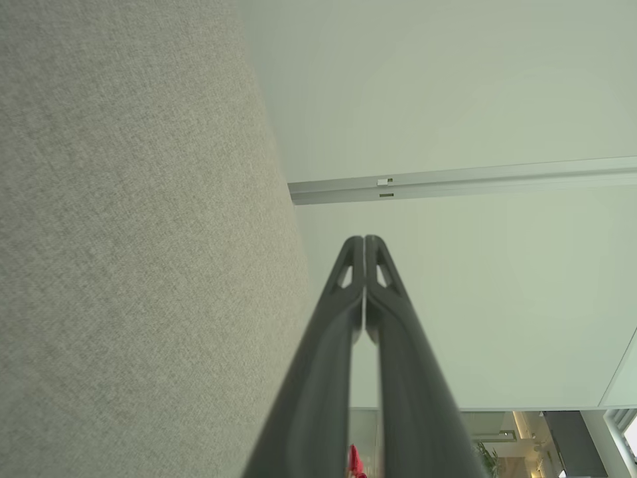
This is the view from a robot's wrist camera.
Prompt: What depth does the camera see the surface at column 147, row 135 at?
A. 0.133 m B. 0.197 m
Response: B

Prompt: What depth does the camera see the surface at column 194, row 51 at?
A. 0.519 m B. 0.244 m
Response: B

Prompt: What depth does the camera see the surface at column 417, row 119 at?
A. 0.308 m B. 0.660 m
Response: B

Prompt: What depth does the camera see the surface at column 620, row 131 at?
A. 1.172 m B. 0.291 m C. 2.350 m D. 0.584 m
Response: D

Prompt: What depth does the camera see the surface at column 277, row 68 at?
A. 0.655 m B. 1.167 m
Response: A

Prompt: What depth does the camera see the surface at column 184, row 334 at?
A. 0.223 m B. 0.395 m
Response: A

